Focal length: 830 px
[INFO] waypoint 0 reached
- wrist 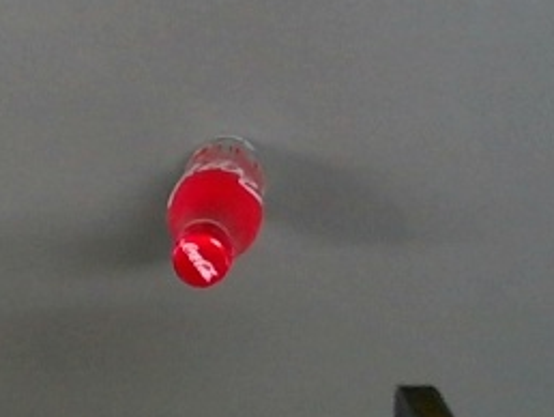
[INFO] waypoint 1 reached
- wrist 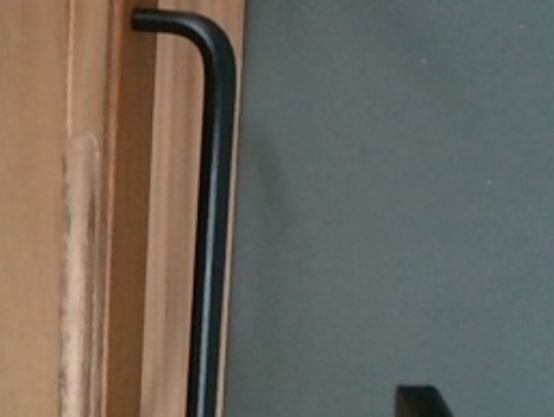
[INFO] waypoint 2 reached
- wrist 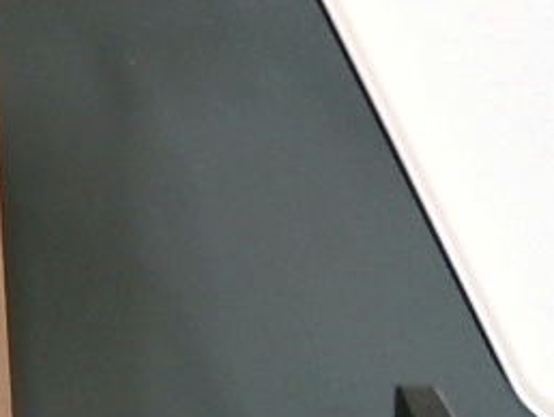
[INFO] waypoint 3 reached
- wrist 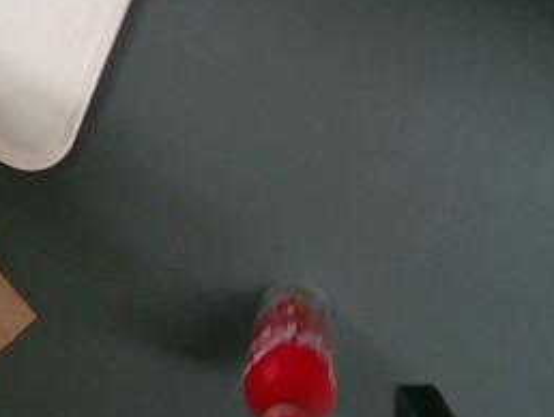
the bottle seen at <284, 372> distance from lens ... 46.8cm
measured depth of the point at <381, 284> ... 59.0cm
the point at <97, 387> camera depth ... 61.5cm
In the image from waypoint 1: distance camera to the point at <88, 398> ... 26.8cm
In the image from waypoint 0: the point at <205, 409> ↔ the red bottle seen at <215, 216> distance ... 24.4cm
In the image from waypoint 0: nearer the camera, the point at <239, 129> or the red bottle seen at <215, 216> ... the red bottle seen at <215, 216>
